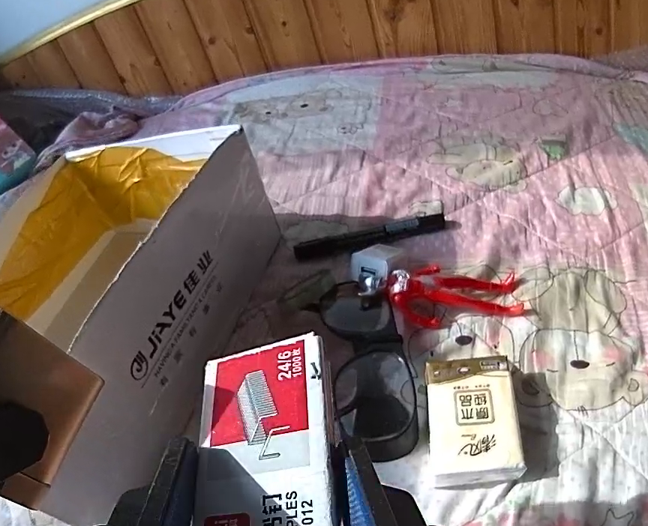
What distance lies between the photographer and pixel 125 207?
0.466 meters

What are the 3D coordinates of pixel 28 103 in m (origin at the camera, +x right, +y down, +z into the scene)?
(-0.573, -0.346, 0.754)

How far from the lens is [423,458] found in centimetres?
25.7

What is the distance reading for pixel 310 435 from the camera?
0.109 m

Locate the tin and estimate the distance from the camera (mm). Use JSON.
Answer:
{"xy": [13, 390], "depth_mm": 107}

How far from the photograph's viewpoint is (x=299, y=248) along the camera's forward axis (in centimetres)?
40.1

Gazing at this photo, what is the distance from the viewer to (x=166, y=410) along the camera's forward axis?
28.2 cm

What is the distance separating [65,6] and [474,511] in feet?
2.994

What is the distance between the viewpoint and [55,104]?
2.504 ft

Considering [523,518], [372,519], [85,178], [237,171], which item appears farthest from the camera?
[85,178]

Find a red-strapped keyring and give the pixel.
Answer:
[455, 288]

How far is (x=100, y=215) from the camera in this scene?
482 millimetres

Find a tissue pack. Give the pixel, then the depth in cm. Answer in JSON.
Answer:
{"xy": [474, 427], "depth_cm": 24.0}

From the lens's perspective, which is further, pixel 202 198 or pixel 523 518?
pixel 202 198

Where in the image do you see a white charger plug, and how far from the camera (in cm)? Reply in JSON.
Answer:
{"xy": [373, 270], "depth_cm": 33.9}

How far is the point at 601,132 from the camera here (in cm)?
47.0

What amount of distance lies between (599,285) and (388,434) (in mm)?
207

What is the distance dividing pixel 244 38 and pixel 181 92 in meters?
0.164

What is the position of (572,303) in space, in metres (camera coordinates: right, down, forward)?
(0.189, 0.024, 0.313)

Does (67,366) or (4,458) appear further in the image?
(67,366)

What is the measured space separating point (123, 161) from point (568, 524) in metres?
0.463
